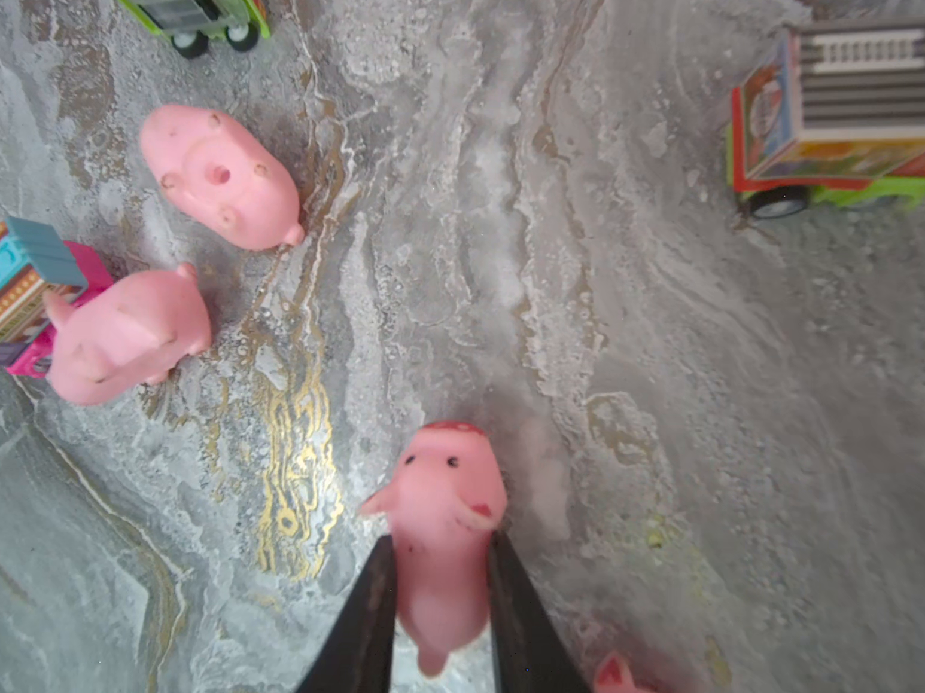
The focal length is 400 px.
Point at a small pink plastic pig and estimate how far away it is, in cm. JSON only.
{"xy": [227, 183], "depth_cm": 12.0}
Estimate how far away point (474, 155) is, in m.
0.135
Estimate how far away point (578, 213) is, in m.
0.128
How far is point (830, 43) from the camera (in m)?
0.087
